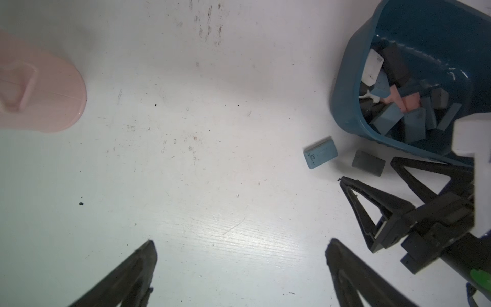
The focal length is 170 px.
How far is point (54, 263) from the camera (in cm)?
23.2
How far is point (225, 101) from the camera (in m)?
0.240
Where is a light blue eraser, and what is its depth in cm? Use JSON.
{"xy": [427, 103], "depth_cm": 25.0}
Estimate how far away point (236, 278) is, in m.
0.260
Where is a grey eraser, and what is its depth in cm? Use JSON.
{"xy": [367, 162], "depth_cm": 25.9}
